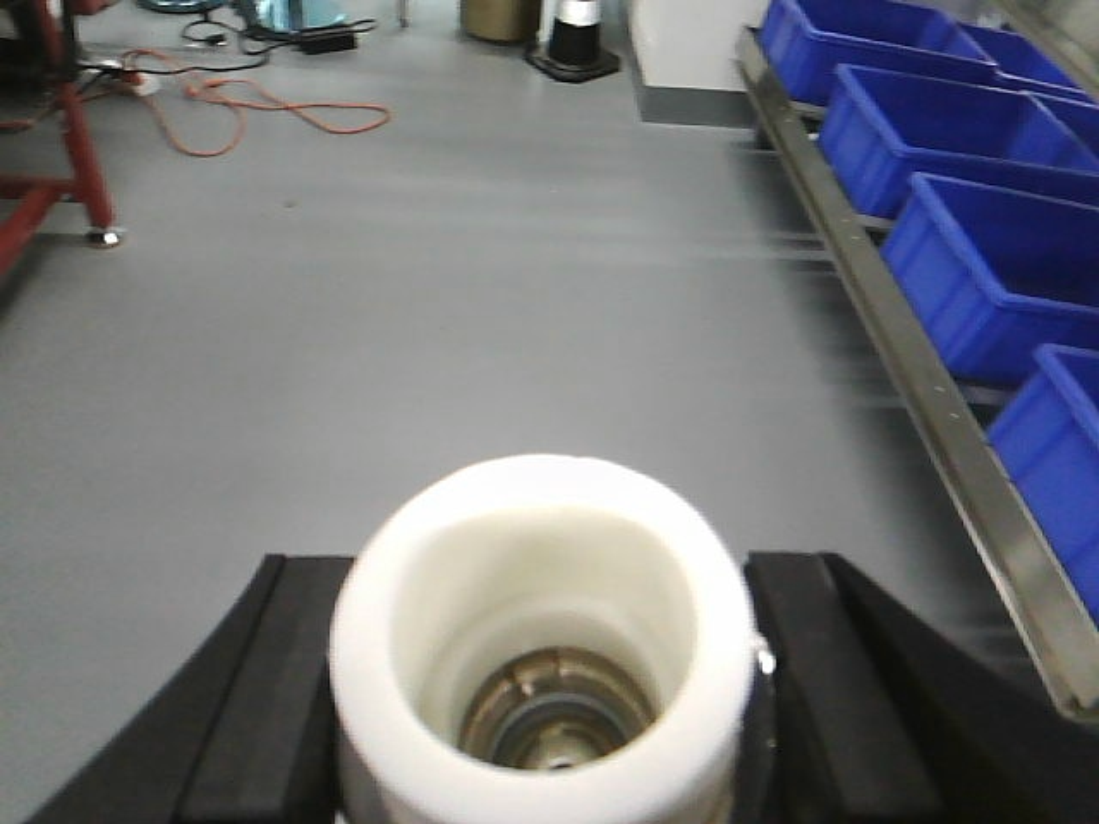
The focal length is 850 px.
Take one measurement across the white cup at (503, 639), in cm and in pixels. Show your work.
True span ≈ 4.8 cm
Edges: (330, 639), (756, 639)
Apparent span = 756 − 330 = 426 px
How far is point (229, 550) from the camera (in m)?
1.415
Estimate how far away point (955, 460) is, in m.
1.261
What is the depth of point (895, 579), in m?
1.494
